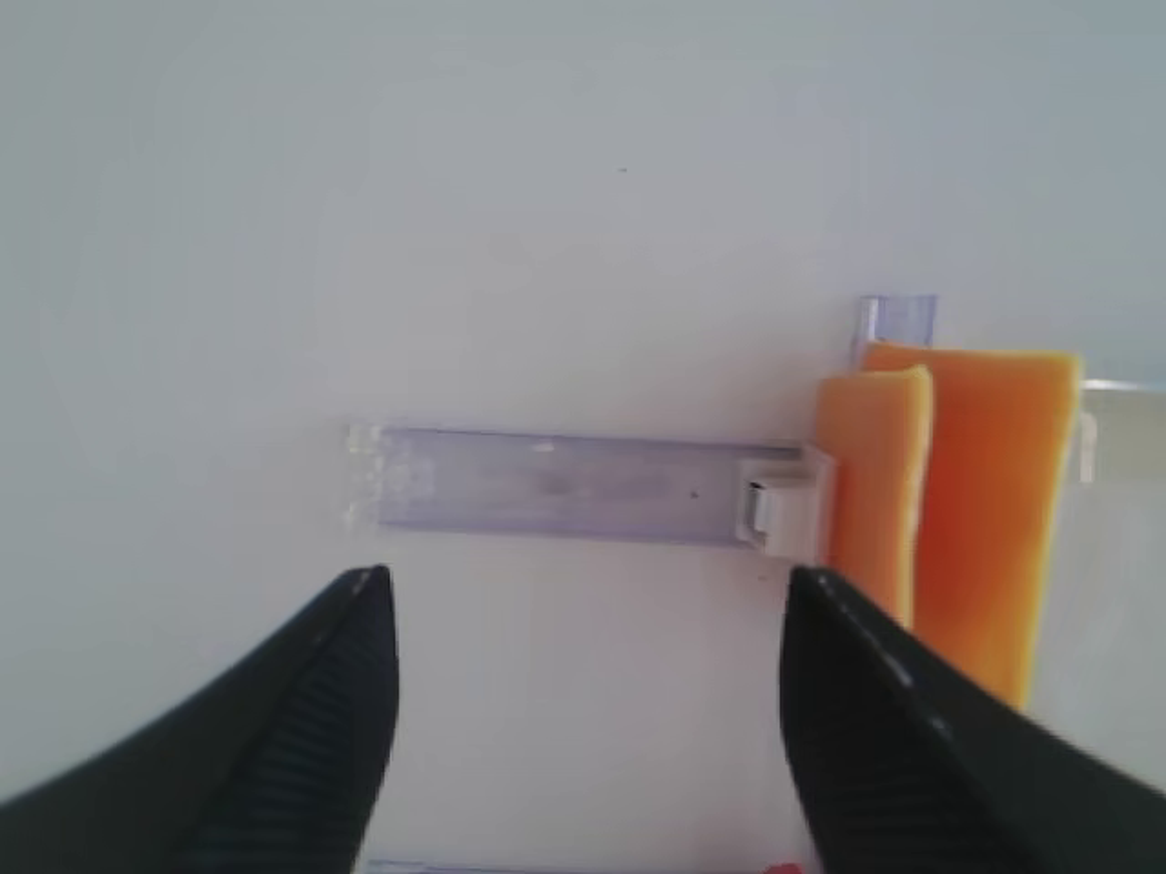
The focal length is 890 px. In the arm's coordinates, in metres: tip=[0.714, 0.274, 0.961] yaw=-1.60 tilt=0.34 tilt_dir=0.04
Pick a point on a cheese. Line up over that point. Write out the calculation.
Cheese: at (948, 501)
Spot straight below the gripper: (595, 464)
Offset right in the image ≈ 0.088 m
Offset up in the image ≈ -0.001 m
Image right, in the arm's axes = (cos(yaw), sin(yaw)) = (cos(-1.60), sin(-1.60)) = (-0.029, -1.000)
Image up, in the arm's axes = (-sin(yaw), cos(yaw)) = (1.000, -0.029)
Move = offset right × image right + offset up × image up = 0.088 × (-0.029, -1.000) + (-0.001) × (1.000, -0.029) = (-0.004, -0.088) m
New position = tip + move = (0.714, 0.274) + (-0.004, -0.088) = (0.710, 0.186) m
Length of the move = √((-0.004)² + (-0.088)²) = 0.088 m
Already lined up (within 0.02 m)? 0.088 ≥ 0.02, so no
